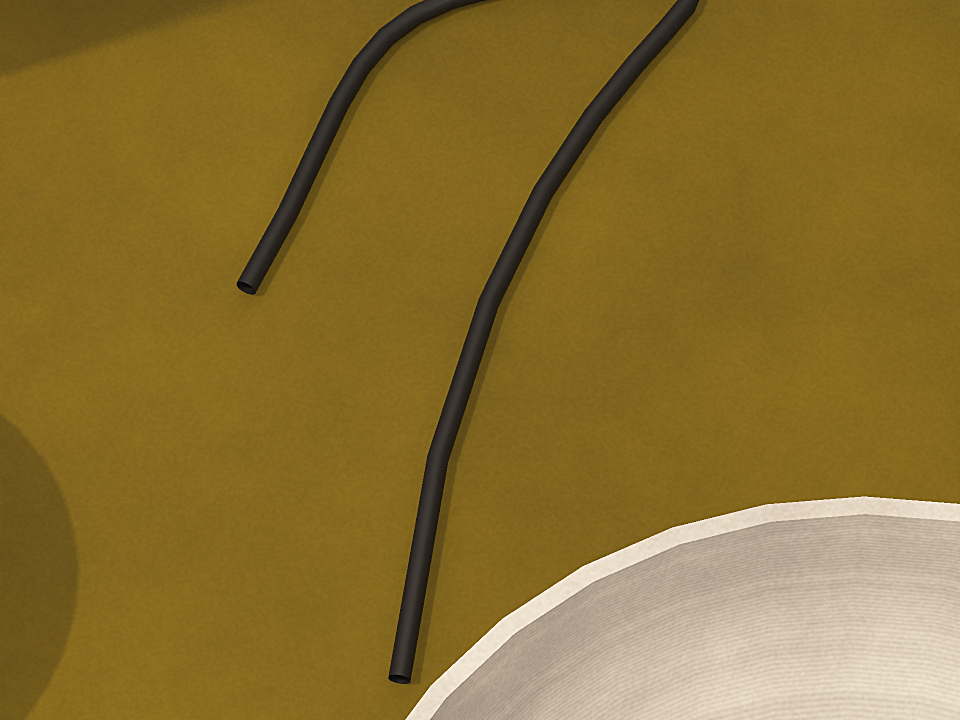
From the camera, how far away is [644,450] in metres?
0.524

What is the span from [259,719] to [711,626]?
8.0 centimetres

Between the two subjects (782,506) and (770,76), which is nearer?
(782,506)

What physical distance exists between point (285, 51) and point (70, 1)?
43 mm

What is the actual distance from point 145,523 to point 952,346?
0.147m

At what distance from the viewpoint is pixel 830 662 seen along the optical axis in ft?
1.568

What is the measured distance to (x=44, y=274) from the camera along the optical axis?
0.538 m

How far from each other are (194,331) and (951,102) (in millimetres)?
148

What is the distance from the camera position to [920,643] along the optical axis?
0.476 meters

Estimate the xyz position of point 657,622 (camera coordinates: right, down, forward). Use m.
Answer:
(0.028, 0.041, 0.467)

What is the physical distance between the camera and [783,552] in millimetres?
465

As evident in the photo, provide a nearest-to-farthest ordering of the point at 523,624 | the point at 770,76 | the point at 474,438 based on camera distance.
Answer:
the point at 523,624 → the point at 474,438 → the point at 770,76

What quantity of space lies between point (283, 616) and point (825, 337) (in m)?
0.110

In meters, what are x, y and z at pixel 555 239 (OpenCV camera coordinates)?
(0.014, -0.022, 0.544)

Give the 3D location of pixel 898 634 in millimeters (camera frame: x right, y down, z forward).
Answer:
(67, 44, 476)

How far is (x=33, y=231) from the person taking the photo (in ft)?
1.780

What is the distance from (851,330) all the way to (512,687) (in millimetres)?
114

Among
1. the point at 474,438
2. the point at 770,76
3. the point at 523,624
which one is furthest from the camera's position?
the point at 770,76

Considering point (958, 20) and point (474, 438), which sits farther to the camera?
point (958, 20)

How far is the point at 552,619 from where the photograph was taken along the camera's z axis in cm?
45.4

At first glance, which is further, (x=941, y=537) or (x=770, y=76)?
(x=770, y=76)

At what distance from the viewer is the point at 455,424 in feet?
1.711

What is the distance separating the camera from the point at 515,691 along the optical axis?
1.502ft
